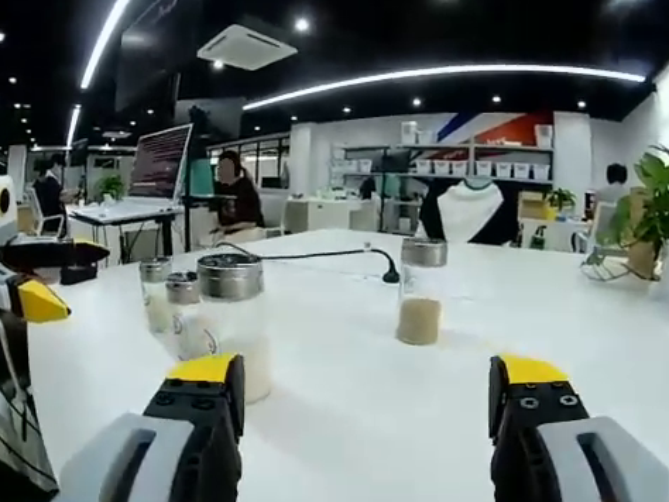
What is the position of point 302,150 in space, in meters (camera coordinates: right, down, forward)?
(-0.630, -1.900, 5.419)

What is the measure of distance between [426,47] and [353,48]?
0.958m

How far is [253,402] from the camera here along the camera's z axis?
22.9cm

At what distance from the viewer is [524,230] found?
7.857 feet

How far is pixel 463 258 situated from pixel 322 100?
531.8 centimetres

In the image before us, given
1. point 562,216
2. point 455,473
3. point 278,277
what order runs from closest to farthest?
point 455,473 → point 278,277 → point 562,216

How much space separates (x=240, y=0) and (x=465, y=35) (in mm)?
2562

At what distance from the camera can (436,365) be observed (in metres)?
0.286

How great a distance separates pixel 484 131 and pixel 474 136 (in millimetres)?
201

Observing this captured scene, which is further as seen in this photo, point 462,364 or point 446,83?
point 446,83

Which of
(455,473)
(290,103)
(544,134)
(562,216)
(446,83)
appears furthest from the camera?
(290,103)

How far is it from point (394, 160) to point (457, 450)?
3.903 meters

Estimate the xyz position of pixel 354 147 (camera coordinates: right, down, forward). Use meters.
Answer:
(0.373, -2.000, 5.505)

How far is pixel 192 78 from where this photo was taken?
3.634 m

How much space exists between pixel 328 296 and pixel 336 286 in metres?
0.052

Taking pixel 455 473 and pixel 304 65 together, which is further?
pixel 304 65

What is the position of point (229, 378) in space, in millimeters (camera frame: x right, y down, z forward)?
(-36, 43, 88)

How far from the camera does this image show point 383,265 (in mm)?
701

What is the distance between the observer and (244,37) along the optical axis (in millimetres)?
2391

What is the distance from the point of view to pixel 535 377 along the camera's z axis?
0.250ft

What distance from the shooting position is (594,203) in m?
1.637

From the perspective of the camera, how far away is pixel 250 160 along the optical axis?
5561 millimetres

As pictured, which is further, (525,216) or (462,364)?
(525,216)
